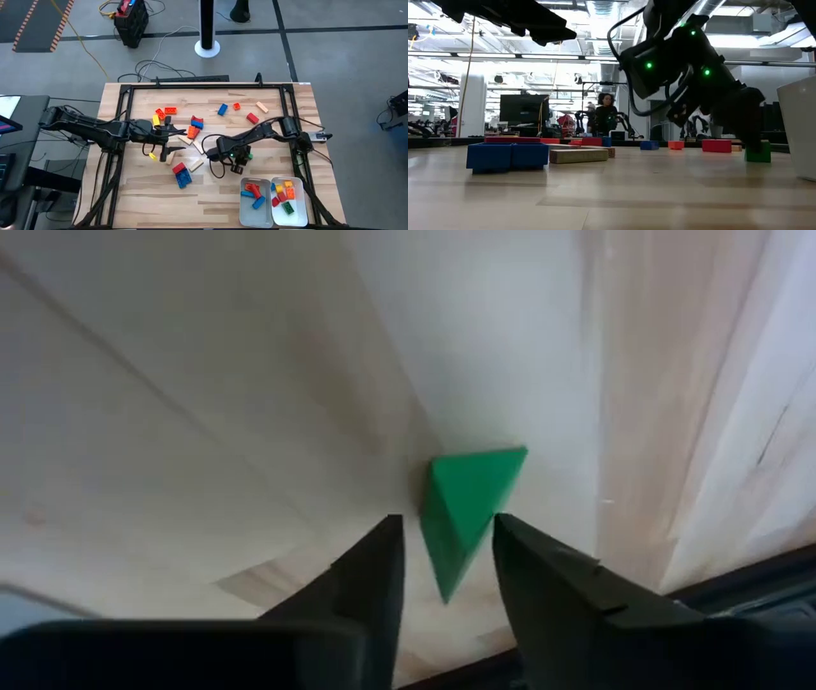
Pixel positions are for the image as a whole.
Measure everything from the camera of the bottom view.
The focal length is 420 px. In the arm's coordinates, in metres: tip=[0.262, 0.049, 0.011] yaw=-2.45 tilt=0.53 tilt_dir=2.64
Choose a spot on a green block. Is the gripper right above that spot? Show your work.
Green block: pixel (466, 514)
Going straight down, the gripper lands at: (452, 516)
Gap right in the image ≈ 0.004 m
Gap up in the image ≈ 0.000 m
Image right, in the arm's axes = (cos(yaw), sin(yaw)) = (cos(-2.45), sin(-2.45)) = (-0.770, -0.638)
Image up, in the arm's axes = (-sin(yaw), cos(yaw)) = (0.638, -0.770)
Move = gap right · image right + gap up · image up = 0.004 · (-0.770, -0.638) + 0.000 · (0.638, -0.770) = (-0.003, -0.003) m
New position = tip + move = (0.262, 0.049) + (-0.003, -0.003) = (0.259, 0.046) m
Distance to move = √((-0.003)² + (-0.003)²) = 0.004 m
Lined up (within 0.02 m)? 0.004 < 0.02, so yes
